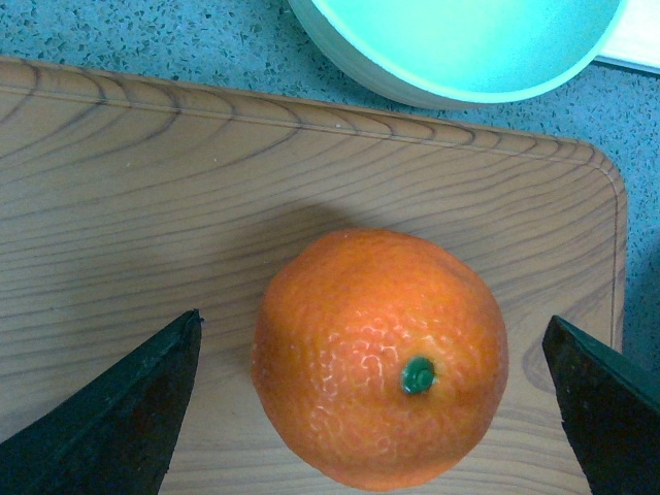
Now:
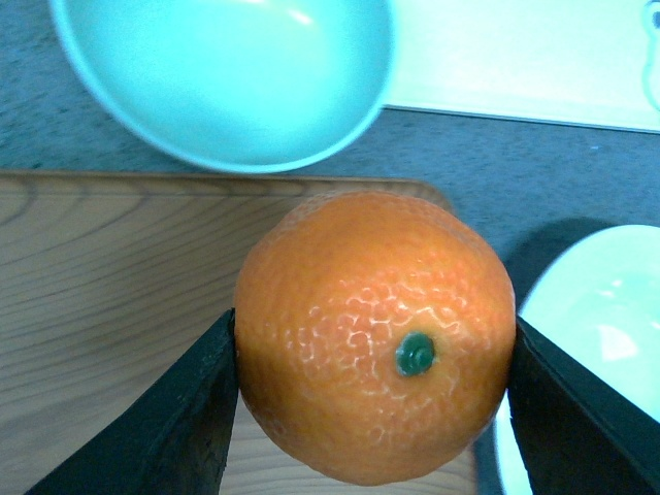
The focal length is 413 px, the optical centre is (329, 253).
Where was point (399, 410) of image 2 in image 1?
moved
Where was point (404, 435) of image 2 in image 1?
moved
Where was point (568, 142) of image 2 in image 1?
out of view
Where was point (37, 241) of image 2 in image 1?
[178, 166]
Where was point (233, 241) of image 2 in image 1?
[390, 190]
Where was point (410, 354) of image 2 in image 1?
moved
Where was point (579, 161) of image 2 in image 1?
out of view
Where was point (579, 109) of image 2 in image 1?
out of view
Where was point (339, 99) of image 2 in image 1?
[535, 29]
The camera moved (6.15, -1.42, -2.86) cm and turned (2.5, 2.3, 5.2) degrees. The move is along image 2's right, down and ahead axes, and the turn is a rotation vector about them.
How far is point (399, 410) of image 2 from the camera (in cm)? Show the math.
Same point in image 1: it moved, so can't triangulate
Depth by eye: about 8.0 cm
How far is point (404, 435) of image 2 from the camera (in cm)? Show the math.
Same point in image 1: it moved, so can't triangulate
Depth by eye: about 8.1 cm
